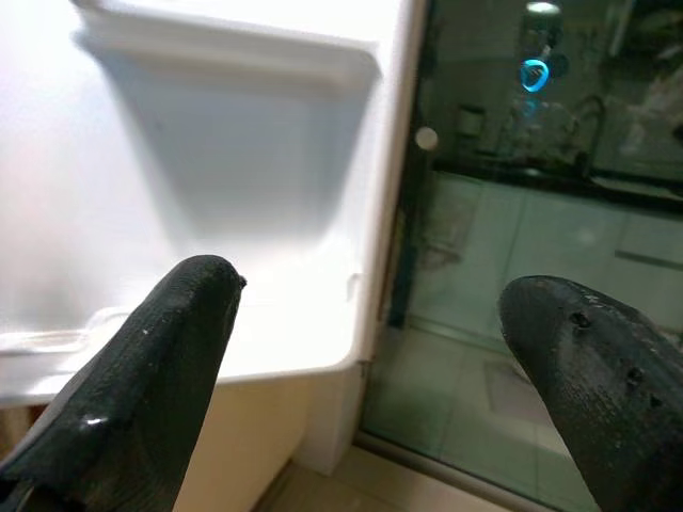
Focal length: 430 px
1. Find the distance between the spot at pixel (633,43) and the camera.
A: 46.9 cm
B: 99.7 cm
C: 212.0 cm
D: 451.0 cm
B
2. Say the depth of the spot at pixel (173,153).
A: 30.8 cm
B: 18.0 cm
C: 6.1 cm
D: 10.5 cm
A
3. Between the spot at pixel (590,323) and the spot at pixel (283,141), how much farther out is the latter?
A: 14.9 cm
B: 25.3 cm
B
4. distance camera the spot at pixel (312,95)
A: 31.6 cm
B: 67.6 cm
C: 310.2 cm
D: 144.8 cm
A
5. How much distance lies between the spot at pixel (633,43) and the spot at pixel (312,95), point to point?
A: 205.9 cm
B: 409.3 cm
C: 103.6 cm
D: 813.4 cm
C
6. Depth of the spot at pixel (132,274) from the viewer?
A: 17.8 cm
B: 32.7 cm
B
